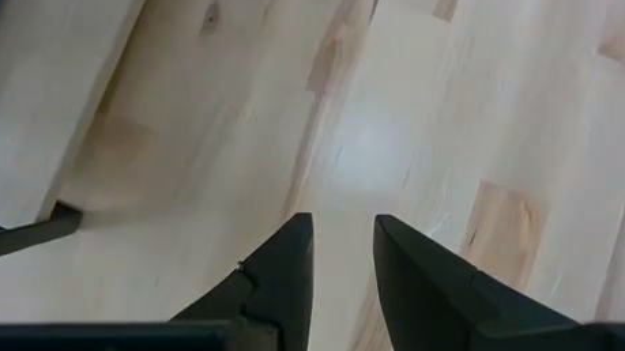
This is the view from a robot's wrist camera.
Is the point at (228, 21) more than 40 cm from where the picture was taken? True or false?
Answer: False.
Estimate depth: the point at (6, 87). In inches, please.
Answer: 7.2 in.
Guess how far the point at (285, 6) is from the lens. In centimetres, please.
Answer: 24.1 cm.
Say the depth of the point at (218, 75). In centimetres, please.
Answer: 23.8 cm.
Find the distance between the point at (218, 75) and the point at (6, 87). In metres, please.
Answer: 0.098 m.
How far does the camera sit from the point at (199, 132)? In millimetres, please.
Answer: 238 mm.
